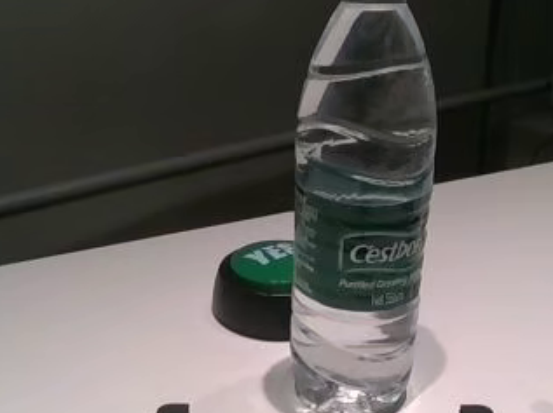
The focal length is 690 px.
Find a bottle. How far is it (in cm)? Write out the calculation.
Pixel: (363, 189)
Edges: (296, 178), (433, 182)
Size in the image = √((433 - 296)² + (182 - 178)²) = 137 px
True size ≈ 6.2 cm
Depth = focal length · true size / size in the image = 690 · 6.2 / 137 = 31.2 cm
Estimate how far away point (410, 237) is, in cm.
30.9
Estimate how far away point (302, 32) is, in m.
1.081
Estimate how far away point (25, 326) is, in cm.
42.8
